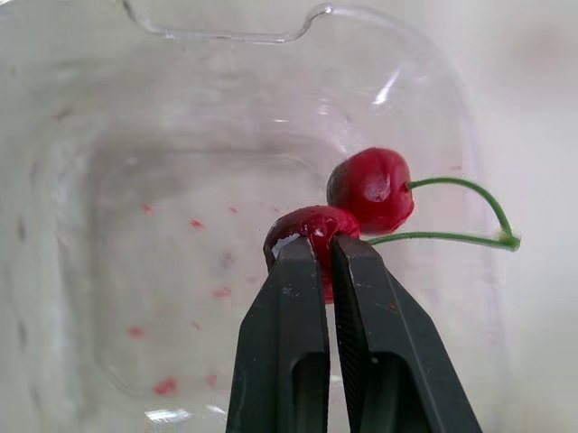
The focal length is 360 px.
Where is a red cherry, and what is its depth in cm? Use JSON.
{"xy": [368, 184], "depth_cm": 10.7}
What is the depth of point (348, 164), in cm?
11.3
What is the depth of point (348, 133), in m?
0.175
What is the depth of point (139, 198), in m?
0.152
